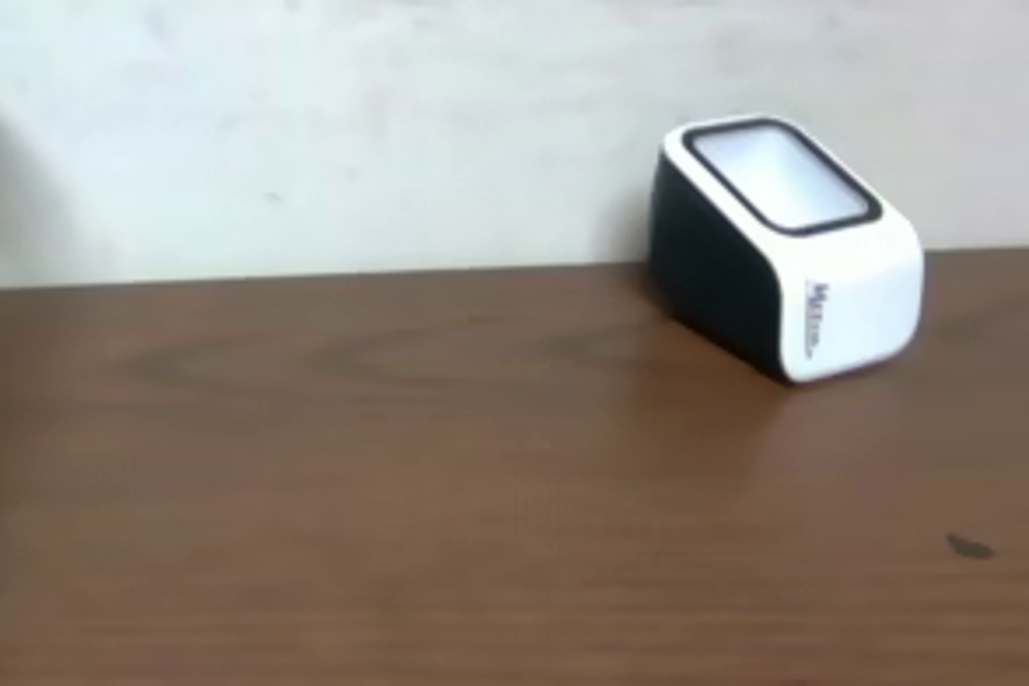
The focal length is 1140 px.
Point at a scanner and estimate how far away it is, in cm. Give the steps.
Position in the image: (789, 246)
Edges: (655, 173), (913, 334)
Span in pixels = √((913 - 655)² + (334 - 173)²) = 304 px
Real span ≈ 14.0 cm
Depth = focal length × real span / span in pixels = 1140 × 14.0 / 304 = 52.5 cm
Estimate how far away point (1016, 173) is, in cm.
63.7
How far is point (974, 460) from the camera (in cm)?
45.8
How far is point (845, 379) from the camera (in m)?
0.52
